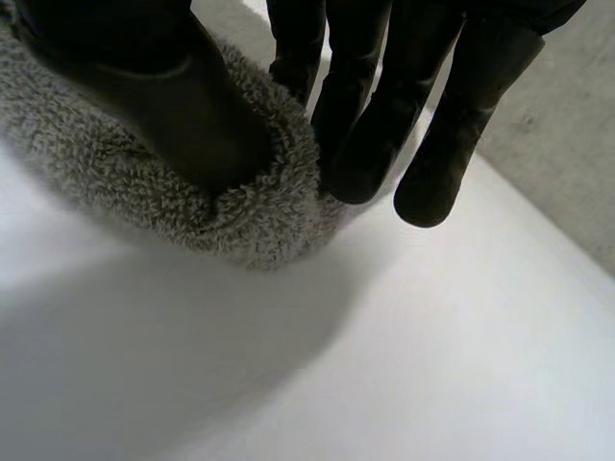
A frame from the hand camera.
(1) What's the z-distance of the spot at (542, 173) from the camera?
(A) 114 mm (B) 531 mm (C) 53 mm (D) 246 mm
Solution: B
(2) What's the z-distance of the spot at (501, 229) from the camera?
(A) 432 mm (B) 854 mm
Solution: A
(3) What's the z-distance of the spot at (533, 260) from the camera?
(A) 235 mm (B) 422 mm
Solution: B
